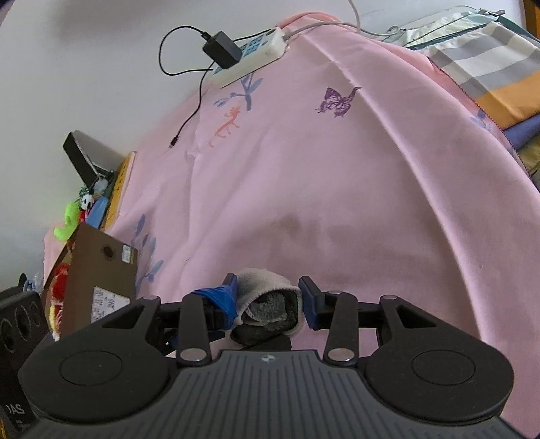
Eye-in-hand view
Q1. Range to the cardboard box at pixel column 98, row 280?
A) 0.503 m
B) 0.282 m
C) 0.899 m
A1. B) 0.282 m

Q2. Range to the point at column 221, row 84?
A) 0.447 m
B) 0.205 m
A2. A) 0.447 m

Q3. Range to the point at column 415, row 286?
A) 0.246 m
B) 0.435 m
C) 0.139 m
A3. C) 0.139 m

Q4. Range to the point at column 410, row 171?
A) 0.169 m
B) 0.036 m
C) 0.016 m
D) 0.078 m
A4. A) 0.169 m

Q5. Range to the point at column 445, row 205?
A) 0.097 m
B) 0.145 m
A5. B) 0.145 m

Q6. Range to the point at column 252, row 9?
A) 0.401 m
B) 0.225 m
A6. A) 0.401 m

